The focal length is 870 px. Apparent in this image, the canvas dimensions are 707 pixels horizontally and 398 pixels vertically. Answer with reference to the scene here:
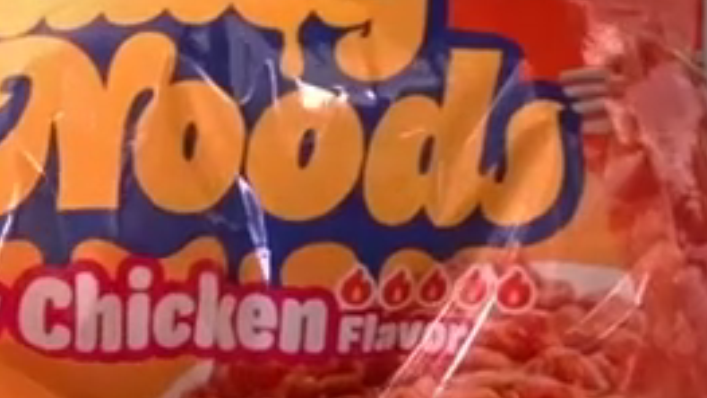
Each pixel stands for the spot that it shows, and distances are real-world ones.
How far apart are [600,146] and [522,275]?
2.0 cm

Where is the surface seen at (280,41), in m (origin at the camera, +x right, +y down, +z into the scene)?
(-0.009, -0.018, 0.107)

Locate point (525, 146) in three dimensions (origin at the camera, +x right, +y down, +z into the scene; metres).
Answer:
(0.020, -0.006, 0.112)

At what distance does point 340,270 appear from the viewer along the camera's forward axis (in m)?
0.100

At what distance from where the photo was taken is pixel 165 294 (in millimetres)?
94

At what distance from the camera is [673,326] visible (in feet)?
0.355

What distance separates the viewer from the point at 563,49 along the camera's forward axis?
0.118 m

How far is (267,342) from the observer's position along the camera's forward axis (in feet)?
0.320

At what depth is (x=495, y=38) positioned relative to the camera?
115 millimetres

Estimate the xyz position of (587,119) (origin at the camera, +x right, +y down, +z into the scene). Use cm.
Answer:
(2.7, -0.9, 11.6)

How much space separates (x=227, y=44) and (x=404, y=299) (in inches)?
1.43

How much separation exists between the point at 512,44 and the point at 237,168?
39 mm

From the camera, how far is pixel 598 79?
0.119 m

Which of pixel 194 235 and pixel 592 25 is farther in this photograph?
pixel 592 25

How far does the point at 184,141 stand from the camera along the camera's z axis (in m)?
0.099

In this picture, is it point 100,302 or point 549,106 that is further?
point 549,106

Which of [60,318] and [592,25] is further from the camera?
[592,25]

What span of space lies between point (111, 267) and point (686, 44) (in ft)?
0.267

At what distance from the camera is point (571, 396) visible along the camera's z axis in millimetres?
101

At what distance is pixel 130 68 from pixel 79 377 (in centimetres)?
3.6
